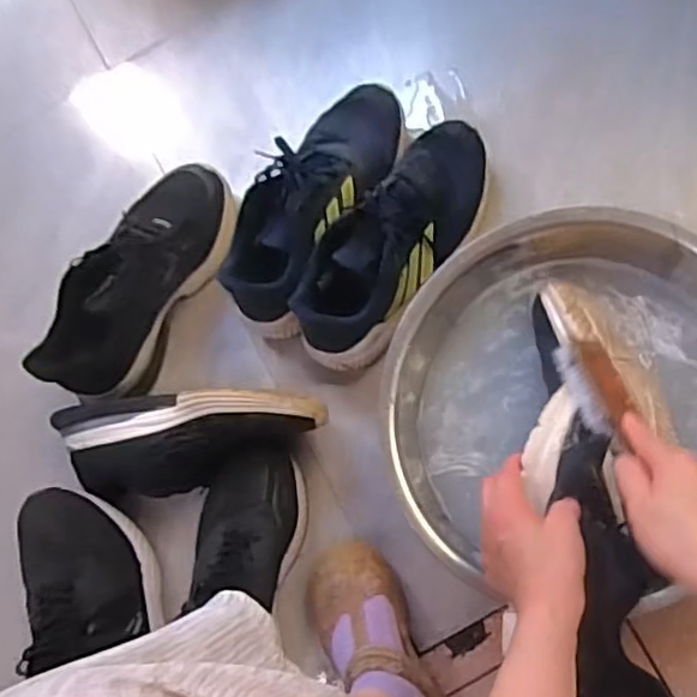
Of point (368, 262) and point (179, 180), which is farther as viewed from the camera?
point (179, 180)

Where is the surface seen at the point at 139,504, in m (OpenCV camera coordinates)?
(-0.222, 0.181, 0.824)

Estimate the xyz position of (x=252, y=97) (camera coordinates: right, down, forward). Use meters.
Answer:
(-0.097, -0.287, 0.947)

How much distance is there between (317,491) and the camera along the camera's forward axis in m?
0.79

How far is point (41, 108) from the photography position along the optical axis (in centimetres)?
105.6

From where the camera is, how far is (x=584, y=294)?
27.28 inches

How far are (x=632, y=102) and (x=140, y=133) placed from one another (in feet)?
1.93

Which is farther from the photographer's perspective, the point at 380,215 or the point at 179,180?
the point at 179,180

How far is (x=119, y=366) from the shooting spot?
0.83 m

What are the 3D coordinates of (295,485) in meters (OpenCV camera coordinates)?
(-0.051, 0.154, 0.777)

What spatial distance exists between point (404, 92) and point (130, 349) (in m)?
0.43

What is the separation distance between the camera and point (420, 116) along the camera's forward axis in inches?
34.42

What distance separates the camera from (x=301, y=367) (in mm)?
853

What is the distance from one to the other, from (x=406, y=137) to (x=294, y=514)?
0.44 metres

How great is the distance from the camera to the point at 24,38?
1.13 m

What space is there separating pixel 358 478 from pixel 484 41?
0.54m

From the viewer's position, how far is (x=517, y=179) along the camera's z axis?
32.10 inches

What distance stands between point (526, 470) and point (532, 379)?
0.18m

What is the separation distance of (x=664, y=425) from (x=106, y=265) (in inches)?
23.58

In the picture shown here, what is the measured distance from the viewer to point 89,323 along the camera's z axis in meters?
0.82
